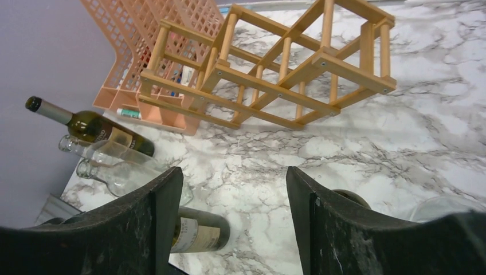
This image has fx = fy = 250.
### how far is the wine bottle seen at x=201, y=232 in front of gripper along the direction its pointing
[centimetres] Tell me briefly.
I'd say 6.6 centimeters.

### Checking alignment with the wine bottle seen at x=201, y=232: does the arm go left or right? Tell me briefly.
I'm going with left.

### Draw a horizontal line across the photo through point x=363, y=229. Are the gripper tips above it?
Yes.

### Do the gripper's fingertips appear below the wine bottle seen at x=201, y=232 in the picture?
No.

